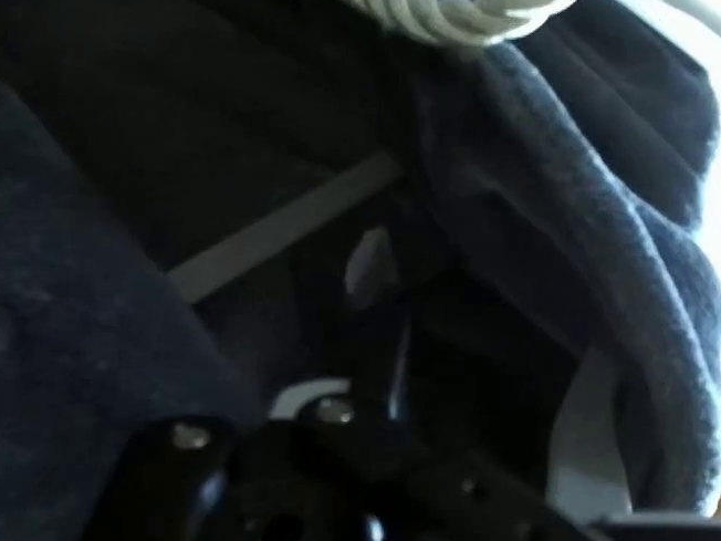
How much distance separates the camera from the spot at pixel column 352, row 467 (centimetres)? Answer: 10.4 centimetres
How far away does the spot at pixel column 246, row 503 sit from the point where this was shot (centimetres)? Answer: 11.1 centimetres
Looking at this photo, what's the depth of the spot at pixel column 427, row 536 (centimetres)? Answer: 8.8 centimetres
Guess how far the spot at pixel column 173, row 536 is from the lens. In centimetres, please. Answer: 9.3 centimetres
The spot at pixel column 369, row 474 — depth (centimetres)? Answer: 10.0 centimetres
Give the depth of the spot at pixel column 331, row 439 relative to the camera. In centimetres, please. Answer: 11.0 centimetres
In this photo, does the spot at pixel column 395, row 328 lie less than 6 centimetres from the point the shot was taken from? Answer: No
